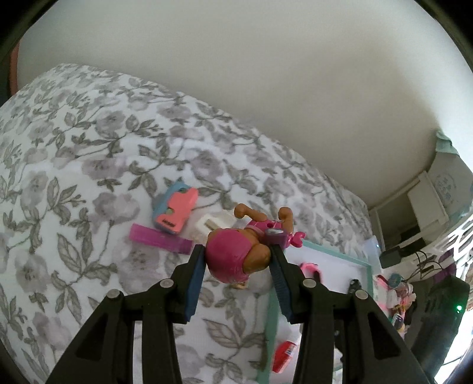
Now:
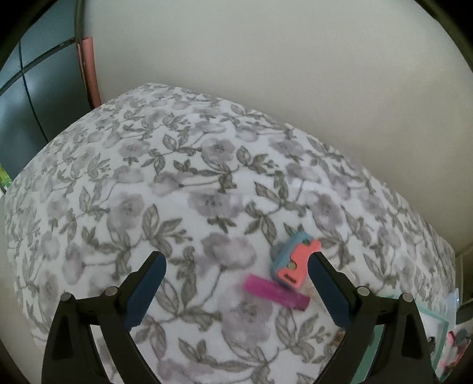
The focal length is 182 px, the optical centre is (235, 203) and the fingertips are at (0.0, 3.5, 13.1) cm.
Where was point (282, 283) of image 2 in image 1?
[163, 229]
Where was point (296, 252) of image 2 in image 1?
[172, 199]
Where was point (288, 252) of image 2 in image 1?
[166, 200]
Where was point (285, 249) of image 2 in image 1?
[163, 198]
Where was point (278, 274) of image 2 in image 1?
[156, 220]
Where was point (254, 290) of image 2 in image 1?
[138, 238]
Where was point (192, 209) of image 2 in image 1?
[85, 175]
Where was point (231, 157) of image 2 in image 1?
[121, 125]
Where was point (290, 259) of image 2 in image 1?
[167, 206]
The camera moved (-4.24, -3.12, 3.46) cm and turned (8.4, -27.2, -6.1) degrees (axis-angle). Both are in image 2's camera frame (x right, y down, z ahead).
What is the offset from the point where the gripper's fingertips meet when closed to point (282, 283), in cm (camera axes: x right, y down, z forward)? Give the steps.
Same point in image 1: (163, 229)
Lens distortion: too large to triangulate
Depth ≈ 18.9 cm
Right of the camera ≈ 5.4 cm
Down from the camera ≈ 9.2 cm
Offset = (right, down, depth) - fingertips = (5.4, 9.2, 18.9) - (0.0, 3.5, 13.1) = (5.4, 5.7, 5.8) cm
Is that point where the fingertips would close? no
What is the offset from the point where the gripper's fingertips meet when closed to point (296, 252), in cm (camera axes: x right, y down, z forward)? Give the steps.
Same point in image 1: (172, 199)
Lens distortion: too large to triangulate
Depth ≈ 20.2 cm
Right of the camera ≈ 7.1 cm
Down from the camera ≈ 5.9 cm
Offset = (right, down, depth) - fingertips = (7.1, 5.9, 20.2) - (0.0, 3.5, 13.1) = (7.1, 2.4, 7.1) cm
Is that point where the fingertips would close? no
